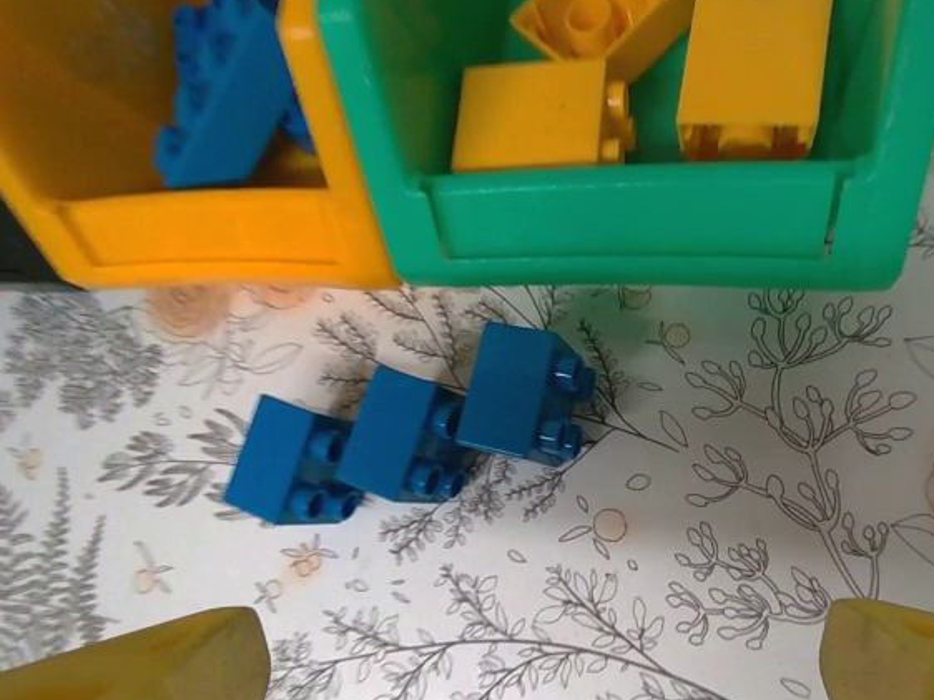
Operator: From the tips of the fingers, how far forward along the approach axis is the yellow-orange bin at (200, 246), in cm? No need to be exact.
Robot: 12 centimetres
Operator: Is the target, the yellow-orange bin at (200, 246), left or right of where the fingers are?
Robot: left
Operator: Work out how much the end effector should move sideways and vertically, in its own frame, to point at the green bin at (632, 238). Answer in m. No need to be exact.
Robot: 0.02 metres right, then 0.04 metres up
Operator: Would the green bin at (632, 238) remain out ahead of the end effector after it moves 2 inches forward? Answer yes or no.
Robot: yes
